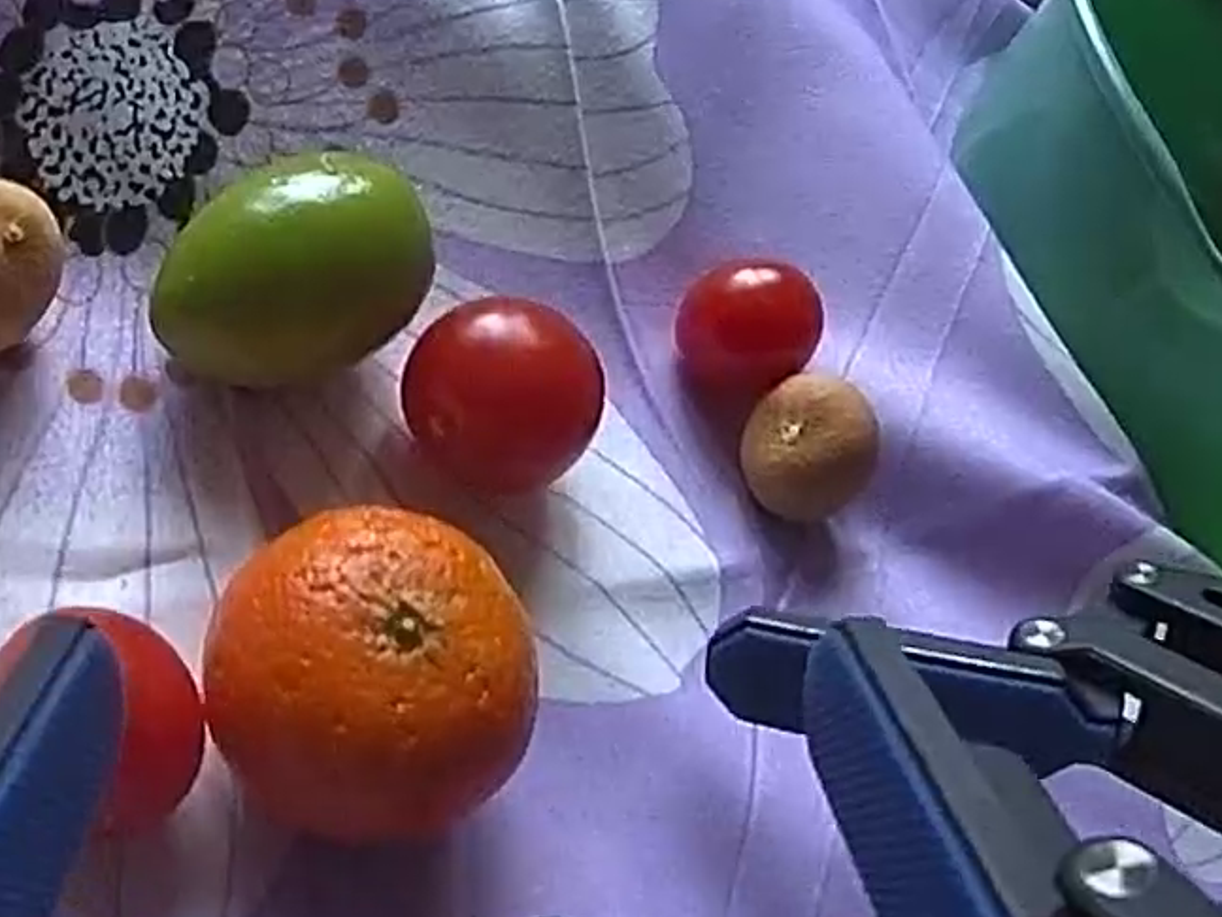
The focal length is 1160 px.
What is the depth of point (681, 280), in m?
0.23
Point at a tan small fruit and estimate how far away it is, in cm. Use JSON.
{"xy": [809, 444], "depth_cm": 19.8}
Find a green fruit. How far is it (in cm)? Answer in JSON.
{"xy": [306, 257], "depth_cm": 16.5}
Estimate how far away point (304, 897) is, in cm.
13.7
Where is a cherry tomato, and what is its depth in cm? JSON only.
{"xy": [504, 385], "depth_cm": 17.3}
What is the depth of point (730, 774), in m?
0.17
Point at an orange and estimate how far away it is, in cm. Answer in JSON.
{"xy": [368, 650], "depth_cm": 12.8}
